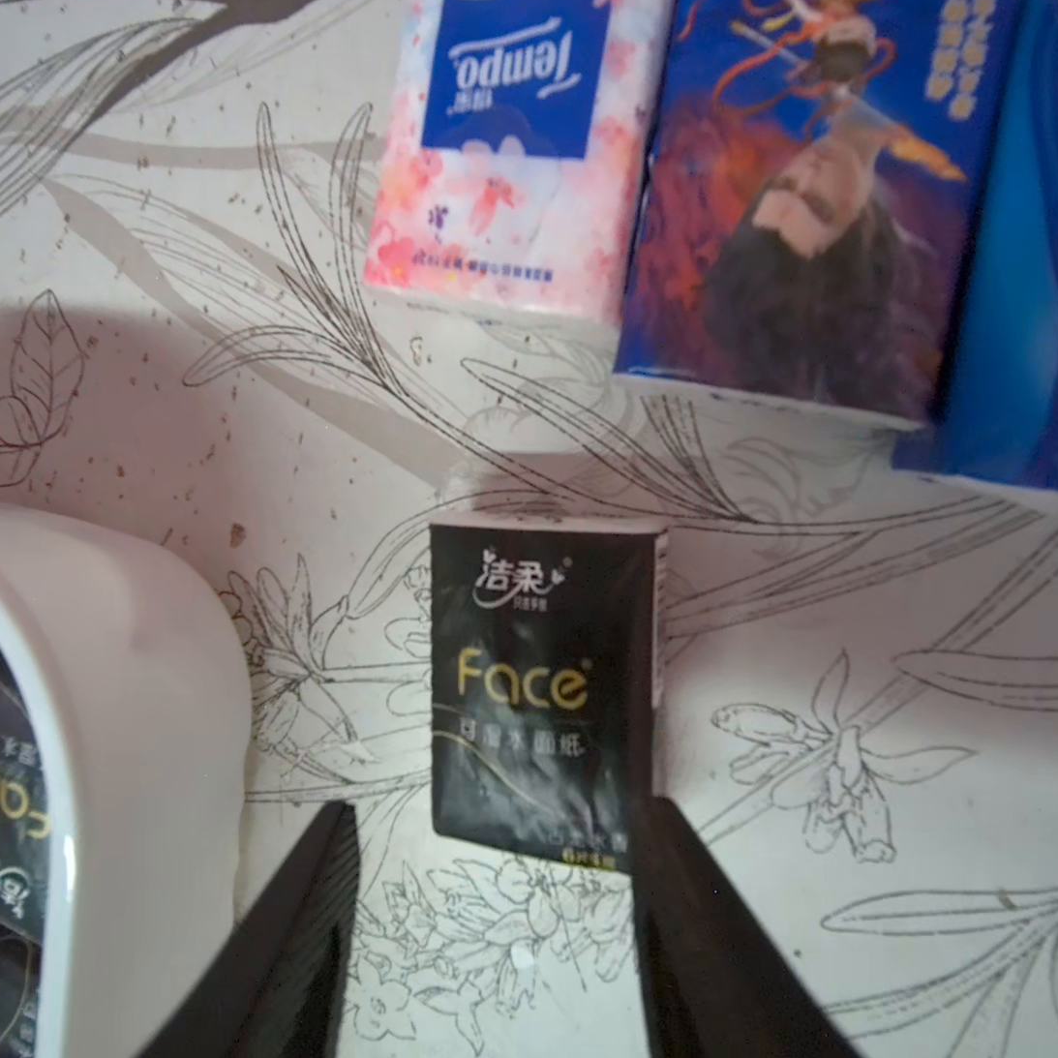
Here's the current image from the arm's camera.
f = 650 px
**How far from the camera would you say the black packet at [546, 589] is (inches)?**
Around 5.0 in

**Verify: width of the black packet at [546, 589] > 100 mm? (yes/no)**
No

